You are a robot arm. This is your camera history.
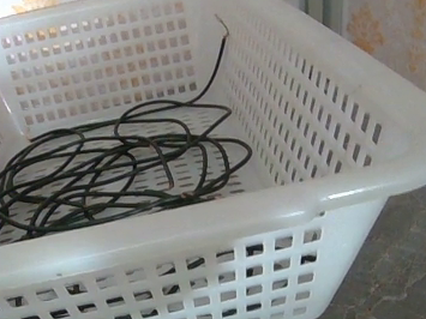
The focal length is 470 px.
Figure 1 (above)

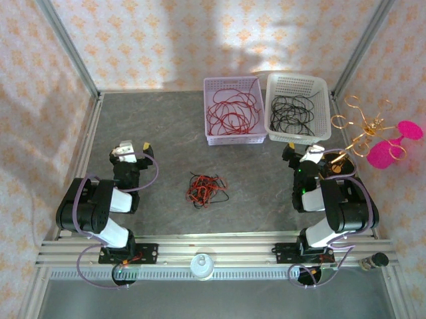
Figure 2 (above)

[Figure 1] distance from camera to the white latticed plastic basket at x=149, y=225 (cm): 13.1
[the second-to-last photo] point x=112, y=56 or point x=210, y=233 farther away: point x=112, y=56
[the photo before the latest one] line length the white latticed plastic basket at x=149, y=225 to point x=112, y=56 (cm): 32.6
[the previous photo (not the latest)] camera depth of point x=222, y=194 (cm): 31.1
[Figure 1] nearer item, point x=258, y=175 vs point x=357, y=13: point x=258, y=175
